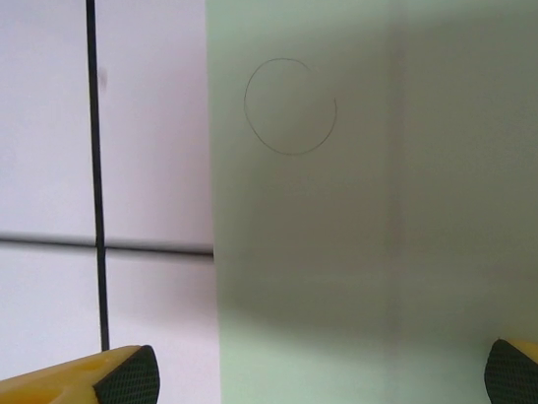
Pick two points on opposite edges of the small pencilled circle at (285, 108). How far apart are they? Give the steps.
True size ≈ 2.2 cm
Edges: (258, 137), (313, 81)
Size in the image = √((313 - 258)² + (137 - 81)²) = 78 px
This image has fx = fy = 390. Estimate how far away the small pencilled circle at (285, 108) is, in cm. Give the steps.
Depth = focal length × true size / size in the image = 390 × 2.2 / 78 = 11.0 cm
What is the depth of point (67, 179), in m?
0.137
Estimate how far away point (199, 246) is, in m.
0.120
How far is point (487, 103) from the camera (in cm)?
9.0
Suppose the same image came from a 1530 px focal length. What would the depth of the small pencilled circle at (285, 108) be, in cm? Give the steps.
Depth = focal length × true size / size in the image = 1530 × 2.2 / 78 = 43.2 cm
